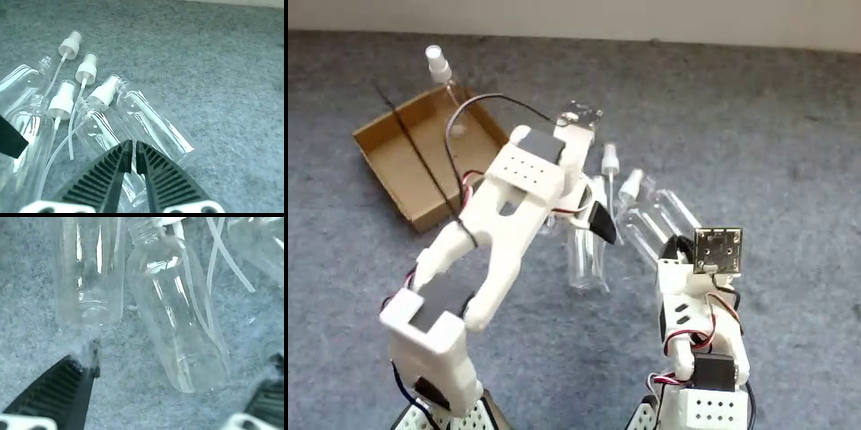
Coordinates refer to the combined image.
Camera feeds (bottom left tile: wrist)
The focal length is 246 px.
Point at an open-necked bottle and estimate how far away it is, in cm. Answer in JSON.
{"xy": [176, 310], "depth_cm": 17.3}
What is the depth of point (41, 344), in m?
0.19
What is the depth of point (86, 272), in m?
0.17
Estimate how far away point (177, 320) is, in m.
0.18
